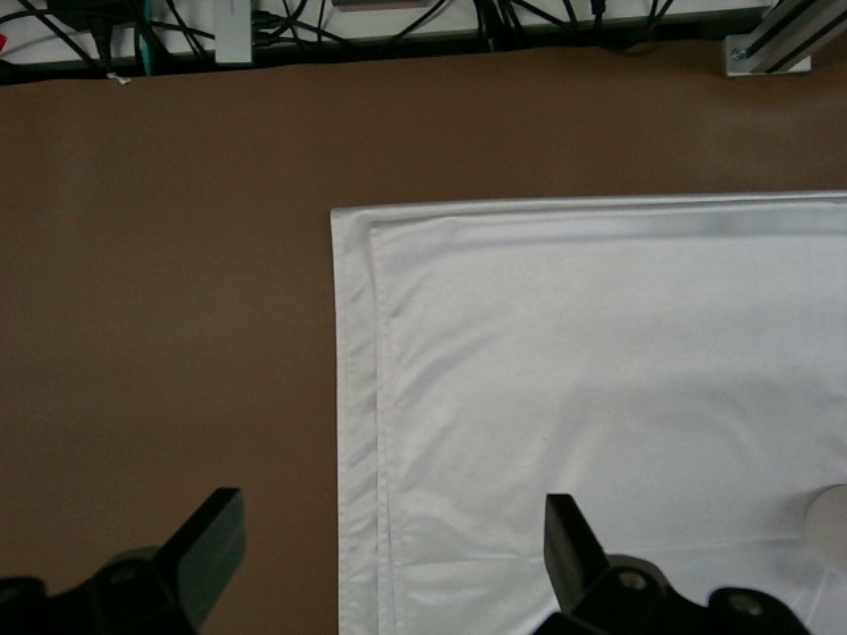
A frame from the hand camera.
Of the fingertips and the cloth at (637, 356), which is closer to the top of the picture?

The cloth at (637, 356) is closer to the top edge than the fingertips.

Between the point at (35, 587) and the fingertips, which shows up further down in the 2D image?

The point at (35, 587) is further down in the 2D image.

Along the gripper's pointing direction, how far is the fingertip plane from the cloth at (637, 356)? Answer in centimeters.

The forward offset of the cloth from the gripper's fingertips along the gripper's pointing direction is 35.3 centimetres.

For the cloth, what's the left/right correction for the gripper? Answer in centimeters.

The arm's lateral step to align the jaws with the cloth is 22.1 centimetres to the right.

